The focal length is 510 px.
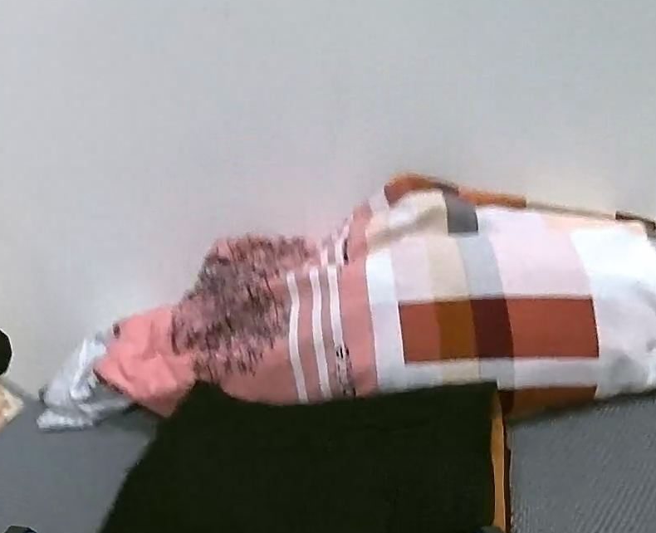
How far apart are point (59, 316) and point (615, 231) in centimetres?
75.8

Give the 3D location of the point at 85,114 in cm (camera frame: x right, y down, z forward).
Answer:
(-30.8, -21.6, 60.7)

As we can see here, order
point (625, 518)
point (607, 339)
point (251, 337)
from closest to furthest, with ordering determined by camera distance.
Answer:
point (625, 518)
point (607, 339)
point (251, 337)

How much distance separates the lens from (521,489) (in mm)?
340

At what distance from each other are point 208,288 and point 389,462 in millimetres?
319

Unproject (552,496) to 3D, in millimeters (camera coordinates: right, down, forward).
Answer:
(172, 158, 324)

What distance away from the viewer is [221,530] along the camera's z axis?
11.64 inches

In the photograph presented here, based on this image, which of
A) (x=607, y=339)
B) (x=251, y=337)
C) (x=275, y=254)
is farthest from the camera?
(x=275, y=254)

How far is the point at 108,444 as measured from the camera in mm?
517

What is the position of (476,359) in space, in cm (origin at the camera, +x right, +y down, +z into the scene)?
(12.4, 7.2, 40.7)

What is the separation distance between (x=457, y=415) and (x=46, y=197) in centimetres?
61.8

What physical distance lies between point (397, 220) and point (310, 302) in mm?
132

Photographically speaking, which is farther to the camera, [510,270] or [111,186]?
[111,186]

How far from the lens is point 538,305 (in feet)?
1.351

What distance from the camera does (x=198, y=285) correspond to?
1.964 ft

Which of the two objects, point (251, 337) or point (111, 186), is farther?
point (111, 186)

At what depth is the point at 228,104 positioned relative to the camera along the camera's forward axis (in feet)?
1.896

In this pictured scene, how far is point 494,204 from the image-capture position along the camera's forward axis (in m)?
0.534

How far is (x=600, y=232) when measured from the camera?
46.1cm

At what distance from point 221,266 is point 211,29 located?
0.944ft

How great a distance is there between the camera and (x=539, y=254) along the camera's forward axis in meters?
0.436

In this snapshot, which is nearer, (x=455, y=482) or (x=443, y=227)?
(x=455, y=482)

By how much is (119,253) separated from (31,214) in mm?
163
